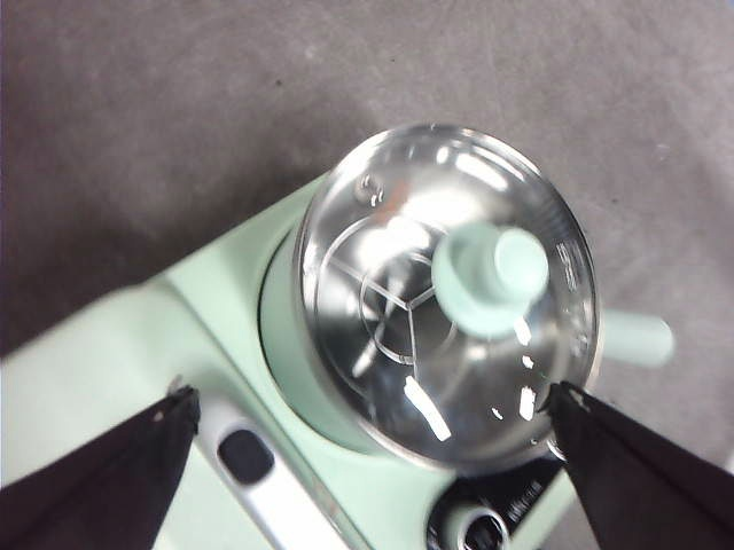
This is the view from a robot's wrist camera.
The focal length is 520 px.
I need the approach-axis distance from the fingertips to the lid knob. Use inches. Answer: 3.3 inches
Do we move right or left to line up with the lid knob? Answer: right
